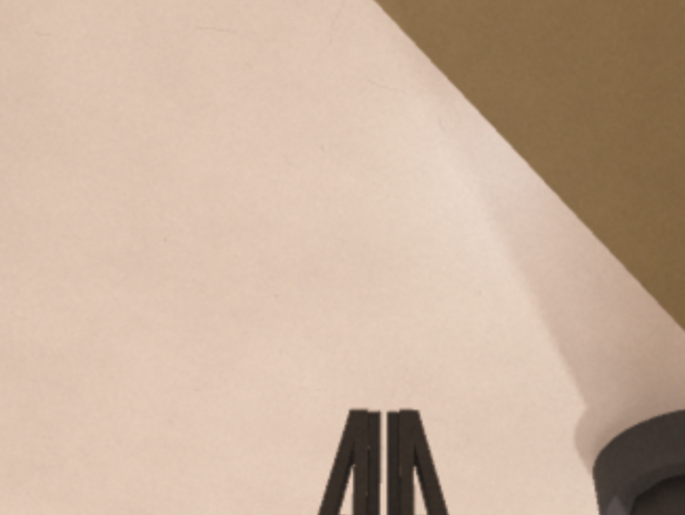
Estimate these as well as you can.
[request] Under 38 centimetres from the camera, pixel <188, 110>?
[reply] yes
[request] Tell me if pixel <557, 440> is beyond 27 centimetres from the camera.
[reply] yes
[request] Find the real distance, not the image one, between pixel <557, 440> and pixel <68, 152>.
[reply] 23.1 centimetres
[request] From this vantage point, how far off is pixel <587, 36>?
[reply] 24.3 centimetres
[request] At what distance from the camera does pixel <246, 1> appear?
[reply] 24.1 centimetres
